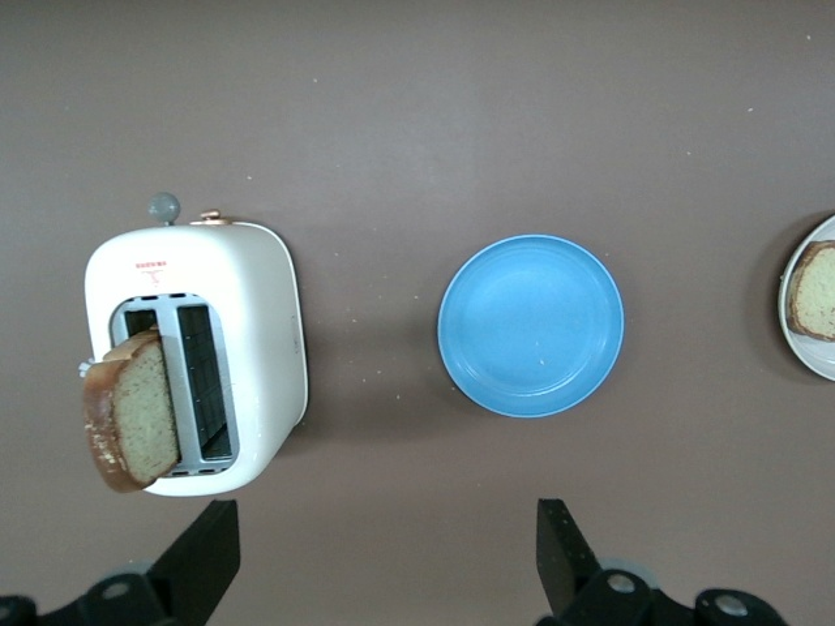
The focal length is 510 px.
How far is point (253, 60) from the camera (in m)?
0.511
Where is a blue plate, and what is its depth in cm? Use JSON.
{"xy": [531, 309], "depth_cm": 55.1}
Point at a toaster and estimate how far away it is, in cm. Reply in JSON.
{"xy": [210, 281], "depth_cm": 38.8}
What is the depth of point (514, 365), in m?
0.562
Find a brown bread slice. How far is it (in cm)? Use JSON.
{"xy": [128, 414], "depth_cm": 34.8}
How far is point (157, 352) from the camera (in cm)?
39.5
